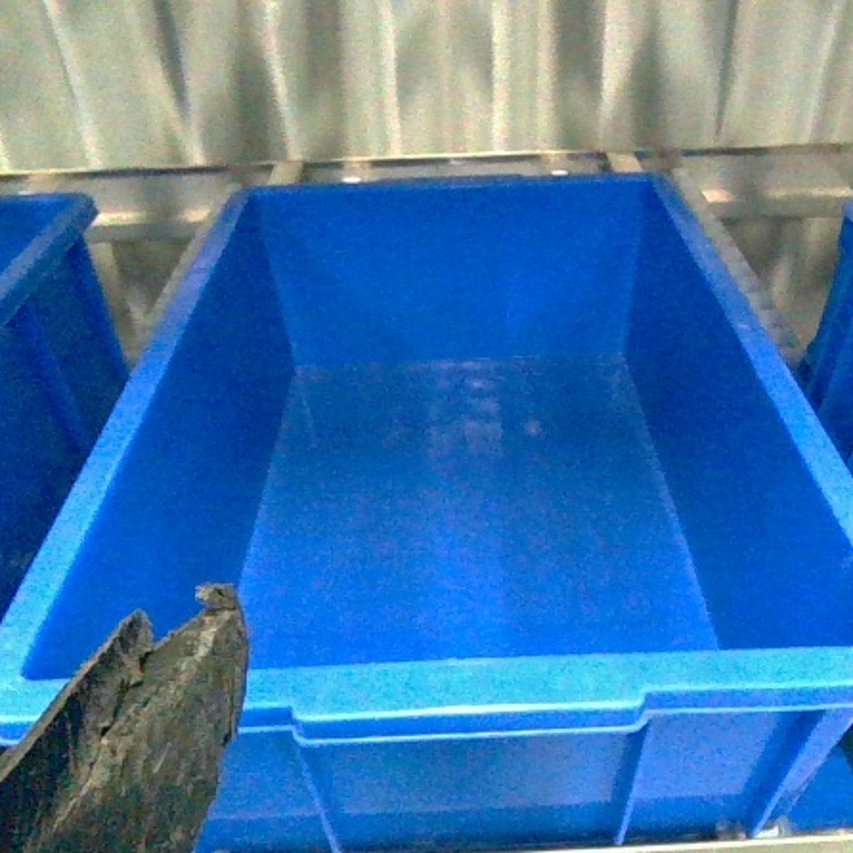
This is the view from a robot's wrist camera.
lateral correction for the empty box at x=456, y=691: 0.8 inches to the left
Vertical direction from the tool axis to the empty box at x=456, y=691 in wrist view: down
